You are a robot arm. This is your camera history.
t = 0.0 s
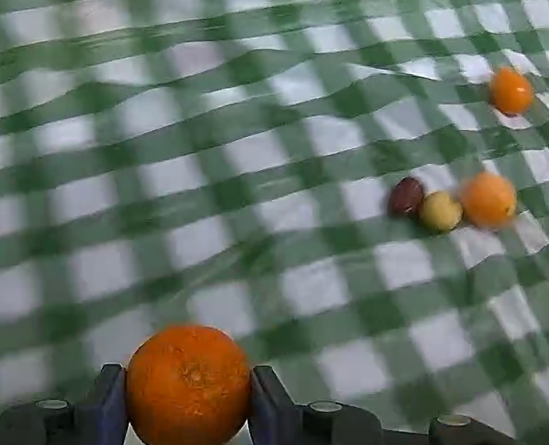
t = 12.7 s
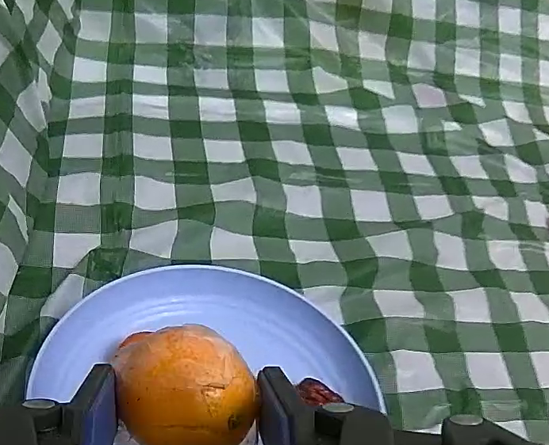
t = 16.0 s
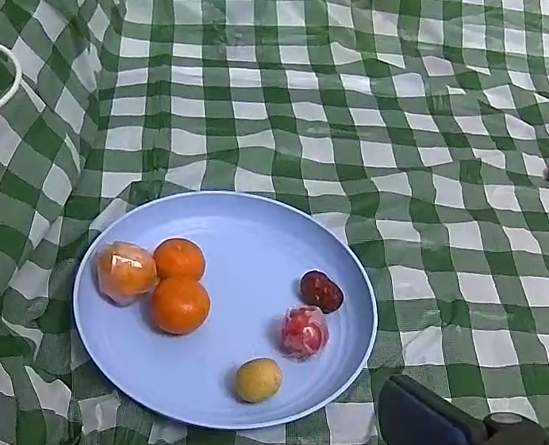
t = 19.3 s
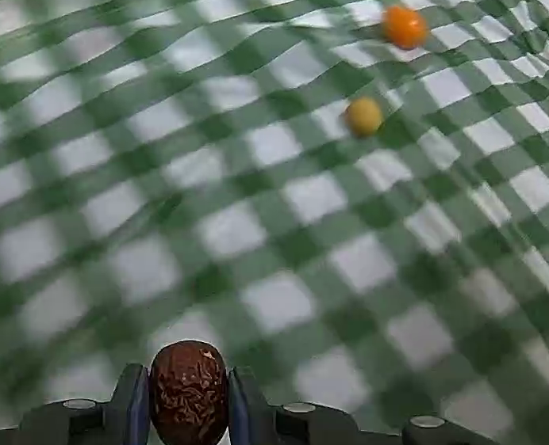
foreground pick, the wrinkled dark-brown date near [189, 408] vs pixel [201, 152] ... The wrinkled dark-brown date near [189, 408]
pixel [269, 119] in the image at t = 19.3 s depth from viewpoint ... 0.431 meters
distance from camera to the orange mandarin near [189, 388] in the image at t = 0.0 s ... 0.132 meters
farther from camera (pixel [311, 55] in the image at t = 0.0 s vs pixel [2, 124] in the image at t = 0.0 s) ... Pixel [311, 55] in the image at t = 0.0 s
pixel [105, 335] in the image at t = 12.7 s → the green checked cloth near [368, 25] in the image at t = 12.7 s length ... 0.454 meters
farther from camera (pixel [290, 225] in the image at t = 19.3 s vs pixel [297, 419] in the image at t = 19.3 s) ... Pixel [290, 225] in the image at t = 19.3 s
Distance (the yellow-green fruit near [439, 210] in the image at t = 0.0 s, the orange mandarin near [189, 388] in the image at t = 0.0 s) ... 0.289 meters
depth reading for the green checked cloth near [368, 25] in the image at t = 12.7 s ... 0.625 meters
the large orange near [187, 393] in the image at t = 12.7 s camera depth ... 0.131 meters
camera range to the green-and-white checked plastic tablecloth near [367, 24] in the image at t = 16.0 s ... 0.694 meters
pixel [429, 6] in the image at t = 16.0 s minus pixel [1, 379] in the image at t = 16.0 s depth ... 0.439 meters
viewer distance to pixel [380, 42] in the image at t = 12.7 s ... 0.633 meters
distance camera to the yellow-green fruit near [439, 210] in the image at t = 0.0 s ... 0.386 meters
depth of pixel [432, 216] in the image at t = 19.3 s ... 0.387 meters
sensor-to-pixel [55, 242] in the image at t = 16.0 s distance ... 0.413 meters
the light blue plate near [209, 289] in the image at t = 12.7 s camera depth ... 0.377 meters
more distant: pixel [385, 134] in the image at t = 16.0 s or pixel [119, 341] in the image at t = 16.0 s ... Pixel [385, 134] in the image at t = 16.0 s
